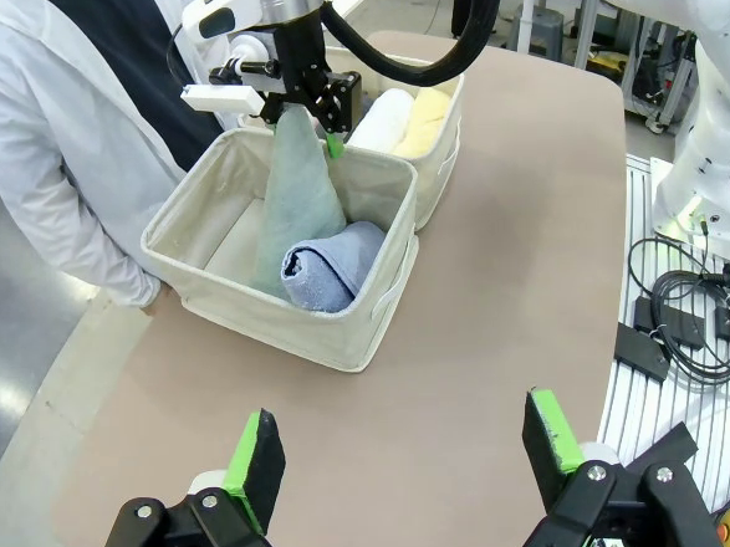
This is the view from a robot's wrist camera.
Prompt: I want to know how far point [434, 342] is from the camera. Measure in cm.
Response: 53.8

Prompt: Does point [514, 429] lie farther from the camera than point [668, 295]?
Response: no

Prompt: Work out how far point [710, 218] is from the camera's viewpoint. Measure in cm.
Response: 71.7

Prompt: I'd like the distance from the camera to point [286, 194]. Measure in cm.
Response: 49.0

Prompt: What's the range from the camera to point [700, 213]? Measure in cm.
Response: 71.8

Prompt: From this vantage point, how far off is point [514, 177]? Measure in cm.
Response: 68.1

